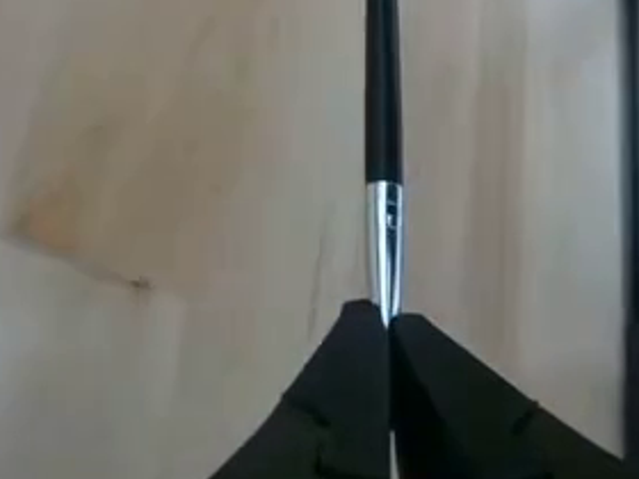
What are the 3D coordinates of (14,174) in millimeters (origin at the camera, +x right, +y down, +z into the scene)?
(-59, -13, 144)

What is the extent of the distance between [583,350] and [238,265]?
14.9 centimetres

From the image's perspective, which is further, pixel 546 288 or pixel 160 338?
pixel 546 288

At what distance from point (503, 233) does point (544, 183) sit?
0.036 meters

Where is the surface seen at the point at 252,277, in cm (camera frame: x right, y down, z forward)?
(-1.6, 0.9, 17.6)

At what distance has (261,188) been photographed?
0.598 ft

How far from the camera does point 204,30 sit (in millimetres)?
179

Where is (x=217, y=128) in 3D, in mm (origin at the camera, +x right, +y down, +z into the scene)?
(-24, -27, 177)

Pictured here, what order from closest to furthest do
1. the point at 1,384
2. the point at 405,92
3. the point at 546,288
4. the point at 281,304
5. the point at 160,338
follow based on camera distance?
the point at 1,384, the point at 160,338, the point at 281,304, the point at 405,92, the point at 546,288

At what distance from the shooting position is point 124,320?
154mm

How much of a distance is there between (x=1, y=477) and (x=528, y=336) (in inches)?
6.63

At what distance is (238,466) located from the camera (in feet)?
0.209

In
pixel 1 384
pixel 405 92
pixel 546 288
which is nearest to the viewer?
pixel 1 384

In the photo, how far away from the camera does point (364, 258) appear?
0.661 ft

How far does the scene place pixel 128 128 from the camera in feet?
0.530

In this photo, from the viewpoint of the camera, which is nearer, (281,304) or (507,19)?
(281,304)

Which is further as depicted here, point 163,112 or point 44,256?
point 163,112

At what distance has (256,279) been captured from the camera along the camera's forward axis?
17.7cm

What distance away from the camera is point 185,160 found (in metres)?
0.170

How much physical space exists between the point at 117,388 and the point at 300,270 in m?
0.055

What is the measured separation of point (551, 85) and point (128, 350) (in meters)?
0.201

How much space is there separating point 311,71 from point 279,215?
0.142ft

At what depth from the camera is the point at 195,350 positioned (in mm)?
163
